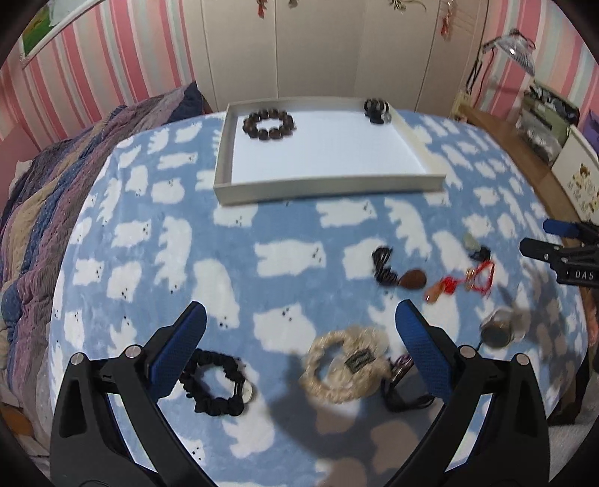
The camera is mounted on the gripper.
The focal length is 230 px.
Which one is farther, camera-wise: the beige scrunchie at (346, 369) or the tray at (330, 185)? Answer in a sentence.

My answer is the tray.

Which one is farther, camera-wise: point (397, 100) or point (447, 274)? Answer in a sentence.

My answer is point (397, 100).

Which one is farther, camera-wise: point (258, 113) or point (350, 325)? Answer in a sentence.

My answer is point (258, 113).

